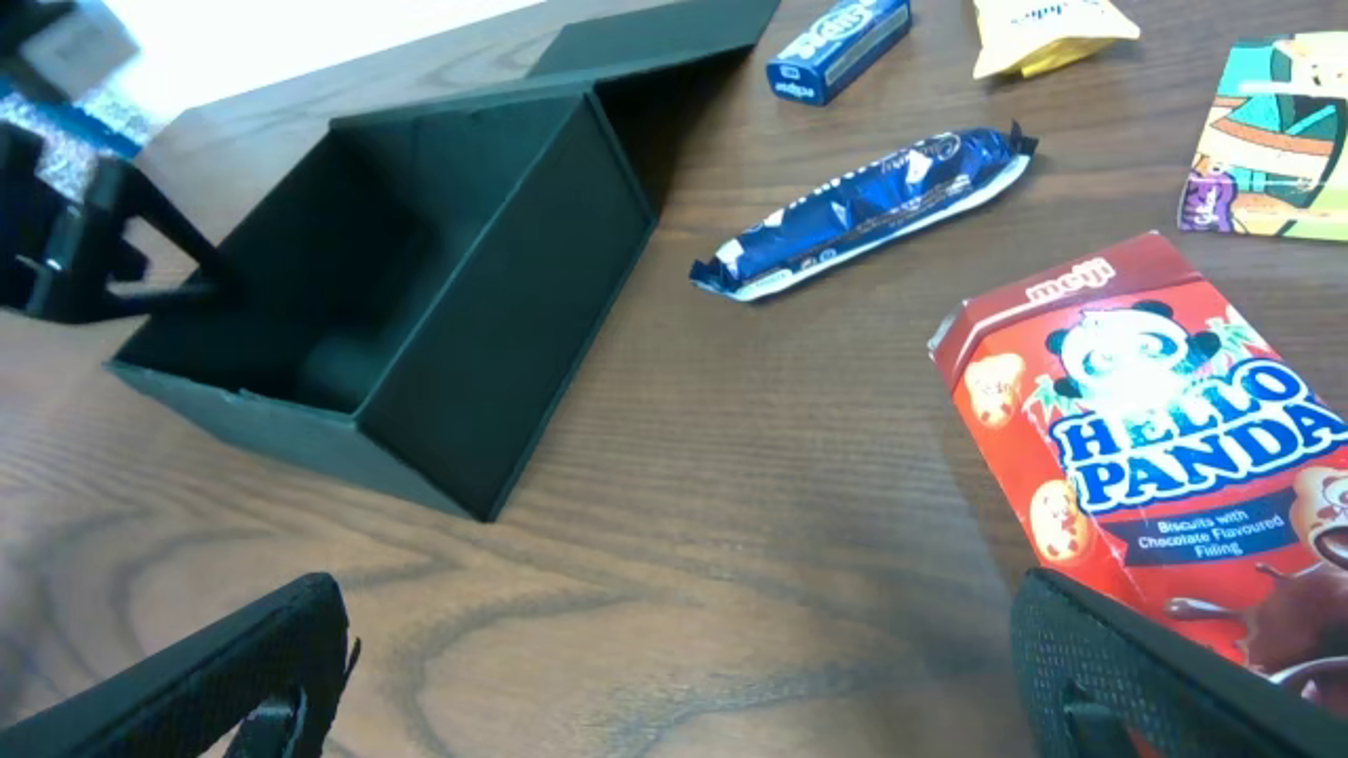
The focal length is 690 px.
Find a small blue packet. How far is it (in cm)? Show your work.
Pixel: (929, 182)
Edge pixels: (693, 283), (1032, 138)
Size in pixels = √((1032 − 693)² + (283 − 138)²) = 369 px
Real size ≈ 14.8 cm
Depth = focal length × real size ÷ size in pixels = 690 × 14.8 ÷ 369 = 27.7 cm
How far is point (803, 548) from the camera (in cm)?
22.6
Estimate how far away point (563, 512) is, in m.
0.272
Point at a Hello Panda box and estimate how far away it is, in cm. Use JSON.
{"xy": [1163, 441], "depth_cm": 16.4}
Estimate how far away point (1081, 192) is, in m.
0.271
